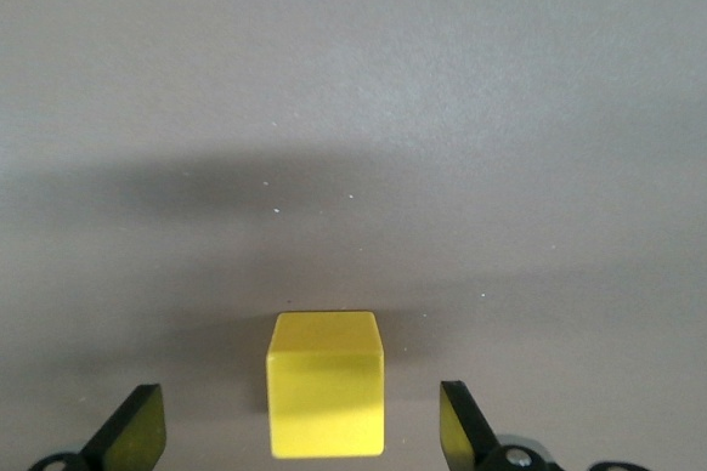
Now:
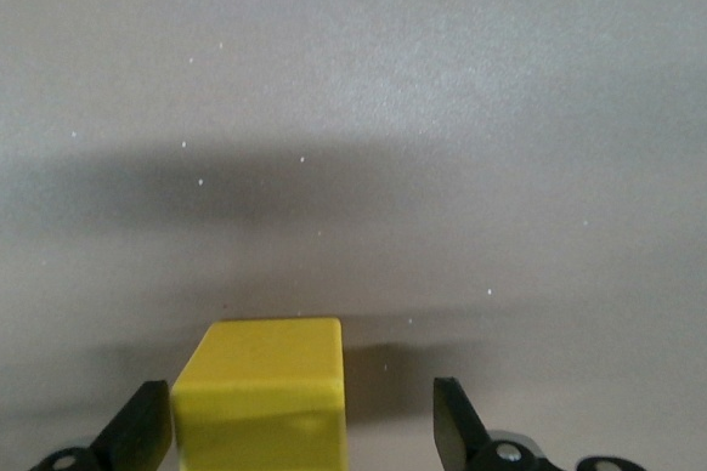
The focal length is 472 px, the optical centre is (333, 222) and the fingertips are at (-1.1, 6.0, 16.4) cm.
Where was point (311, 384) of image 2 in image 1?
[361, 353]
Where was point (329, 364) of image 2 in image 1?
[372, 342]
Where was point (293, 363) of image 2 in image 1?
[346, 337]
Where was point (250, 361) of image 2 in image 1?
[316, 338]
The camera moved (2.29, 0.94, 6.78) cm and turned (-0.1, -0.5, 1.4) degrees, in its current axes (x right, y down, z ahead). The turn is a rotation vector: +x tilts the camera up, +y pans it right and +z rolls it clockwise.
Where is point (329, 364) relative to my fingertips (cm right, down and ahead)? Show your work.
Same point in image 1: (372, 342)
Lens distortion: small
Corrected for the turn = (372, 342) rotated by (0.1, 0.5, -1.4) degrees = (379, 340)
Disparity in x = 379 - 329 = 50 px
Pixels from centre = 379 - 333 = 46 px
Depth = (focal length · move right - pixels from centre · move ahead) / disparity = (472 · 2.29 - 46 · 6.78) / 50 = (1080.88 - 311.88) / 50 = 769 / 50 = 15.4 cm
Right of the camera = (x - centre x) · depth / focal length = (329 - 333) · 15.4 / 472 = -0.1 cm
Down from the camera = (y - centre y) · depth / focal length = (364 - 222) · 15.4 / 472 = 4.6 cm
From the fingertips = (right, down, depth) - fingertips = (-0.1, 4.6, 15.4) - (-1.1, 6.0, 16.4) = (1.0, -1.4, -1.0) cm
Would the fingertips close on that exact spot? maybe
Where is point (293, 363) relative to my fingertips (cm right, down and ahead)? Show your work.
Same point in image 1: (346, 337)
Lens distortion: small
Corrected for the turn = (346, 337) rotated by (0.1, 0.5, -1.4) degrees = (353, 336)
Disparity in x = 353 - 293 = 60 px
Pixels from centre = 353 - 333 = 20 px
Depth = (focal length · move right - pixels from centre · move ahead) / disparity = (472 · 2.29 - 20 · 6.78) / 60 = (1080.88 - 135.6) / 60 = 945.28 / 60 = 15.8 cm
Right of the camera = (x - centre x) · depth / focal length = (293 - 333) · 15.8 / 472 = -1.3 cm
Down from the camera = (y - centre y) · depth / focal length = (363 - 222) · 15.8 / 472 = 4.7 cm
From the fingertips = (right, down, depth) - fingertips = (-1.3, 4.7, 15.8) - (-1.1, 6.0, 16.4) = (-0.2, -1.3, -0.6) cm
Would the fingertips close on that exact spot? maybe
